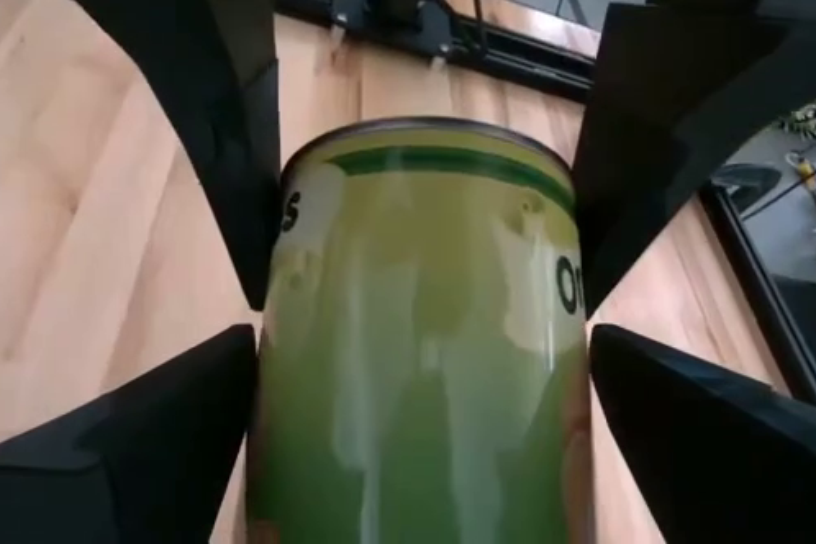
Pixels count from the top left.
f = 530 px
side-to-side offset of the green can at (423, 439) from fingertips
Left 4 millimeters.
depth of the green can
Approximately 77 millimeters.
